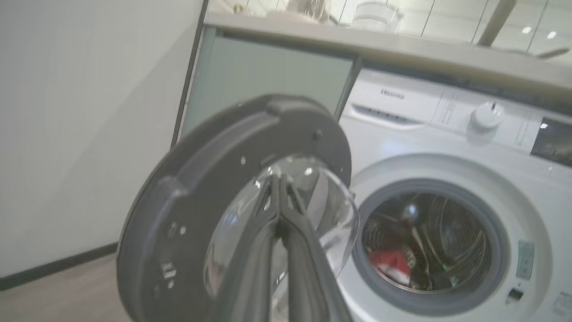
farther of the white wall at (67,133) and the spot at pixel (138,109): spot at pixel (138,109)
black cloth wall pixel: not in frame
